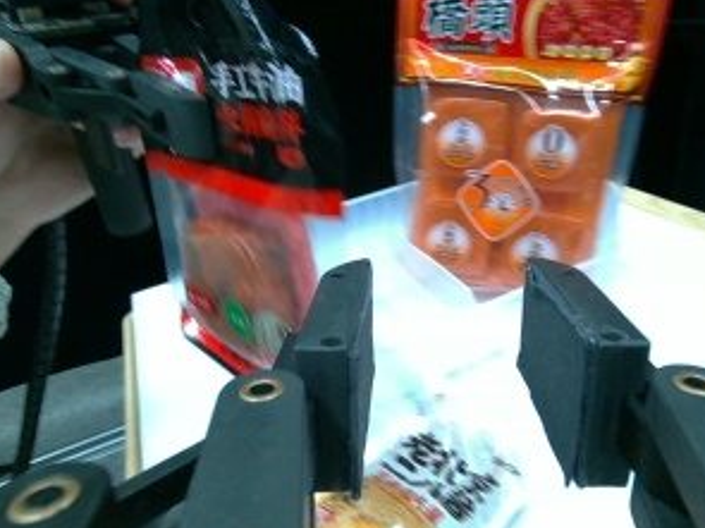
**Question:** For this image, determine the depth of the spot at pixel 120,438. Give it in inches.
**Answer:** 53.5 in

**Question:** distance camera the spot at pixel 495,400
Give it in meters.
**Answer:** 0.328 m

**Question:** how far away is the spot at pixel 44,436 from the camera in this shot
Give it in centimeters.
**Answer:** 140.8 cm

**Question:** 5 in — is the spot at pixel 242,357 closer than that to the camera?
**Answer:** nope

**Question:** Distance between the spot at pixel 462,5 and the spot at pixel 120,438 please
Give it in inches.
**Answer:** 52.7 in

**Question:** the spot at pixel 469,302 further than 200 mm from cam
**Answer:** yep

